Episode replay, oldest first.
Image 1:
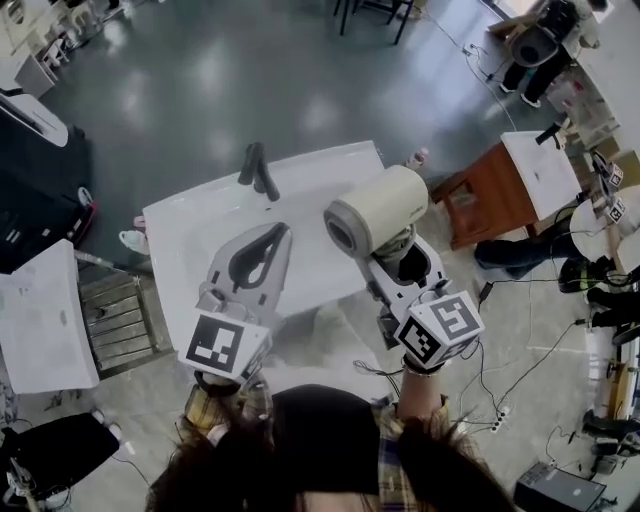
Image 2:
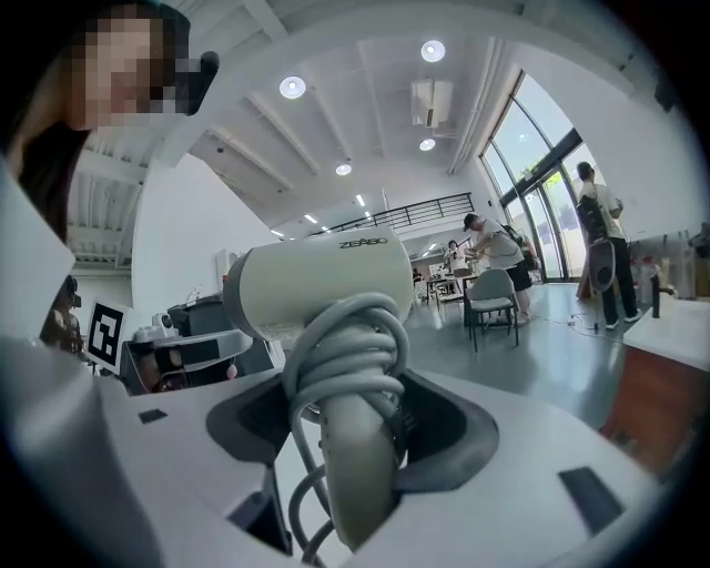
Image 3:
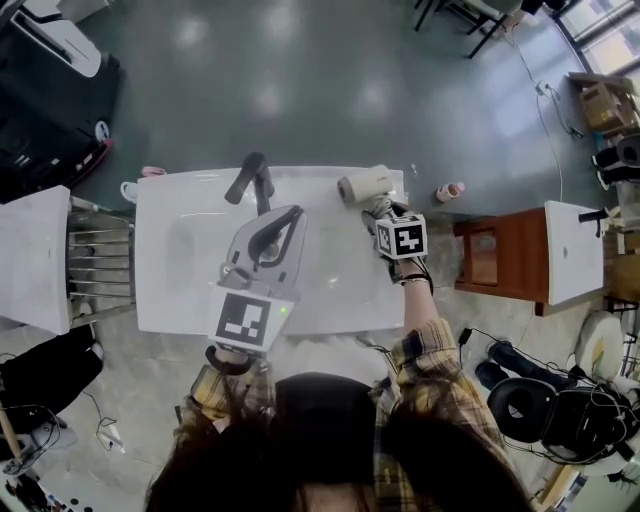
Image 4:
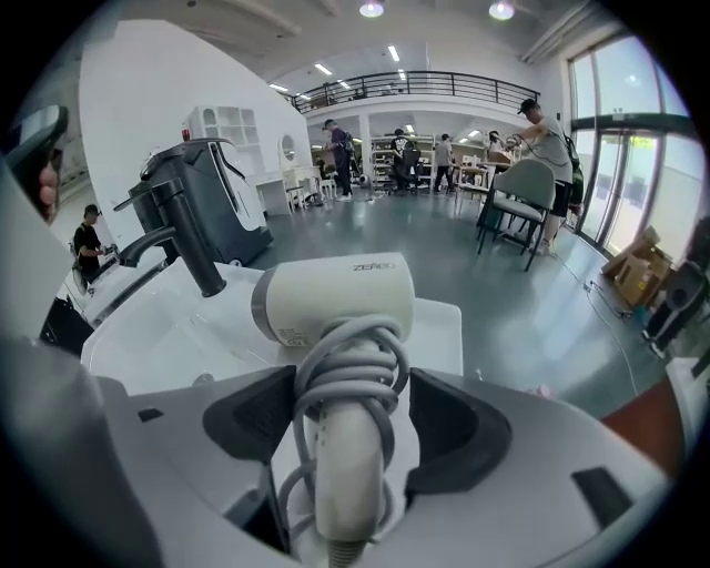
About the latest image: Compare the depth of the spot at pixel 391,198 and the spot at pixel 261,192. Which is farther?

the spot at pixel 391,198

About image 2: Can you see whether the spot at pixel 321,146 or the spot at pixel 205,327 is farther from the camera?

the spot at pixel 321,146

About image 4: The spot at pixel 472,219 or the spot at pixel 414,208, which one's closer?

the spot at pixel 472,219

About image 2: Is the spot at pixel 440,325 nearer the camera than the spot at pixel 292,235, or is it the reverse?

the spot at pixel 440,325

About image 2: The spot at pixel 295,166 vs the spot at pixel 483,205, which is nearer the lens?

the spot at pixel 483,205

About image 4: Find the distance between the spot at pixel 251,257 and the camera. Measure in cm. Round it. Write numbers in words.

one hundred twenty-six centimetres

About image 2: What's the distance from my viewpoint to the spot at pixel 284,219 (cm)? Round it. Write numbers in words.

six hundred twenty-five centimetres

